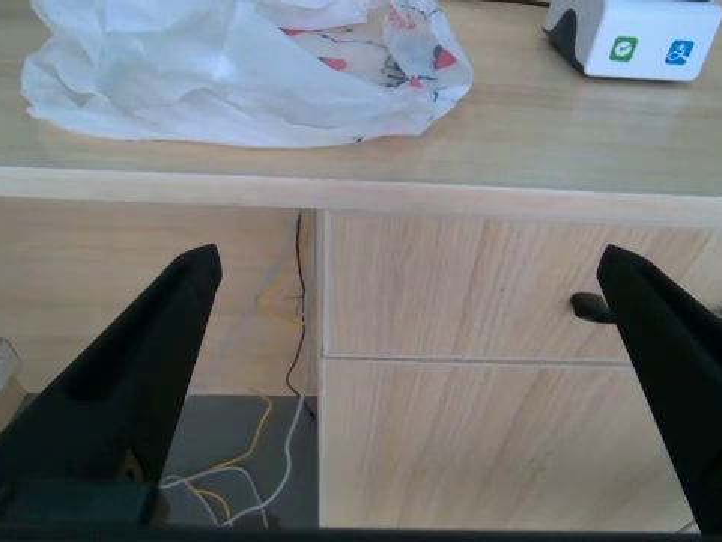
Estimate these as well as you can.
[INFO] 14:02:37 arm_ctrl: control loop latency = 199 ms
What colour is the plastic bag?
The plastic bag is mostly white, with some red and dark printing.
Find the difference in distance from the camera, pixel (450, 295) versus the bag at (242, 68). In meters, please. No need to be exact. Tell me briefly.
Pixel (450, 295) is 0.10 m farther back.
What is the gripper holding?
Nothing.
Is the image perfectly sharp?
No, the image looks a little soft and blurry.
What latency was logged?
The logged control loop latency was 199 ms.
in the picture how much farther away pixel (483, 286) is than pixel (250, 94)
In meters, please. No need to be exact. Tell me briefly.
Depth difference is 0.08 m.
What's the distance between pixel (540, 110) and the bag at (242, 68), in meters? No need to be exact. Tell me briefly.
~0.20 m
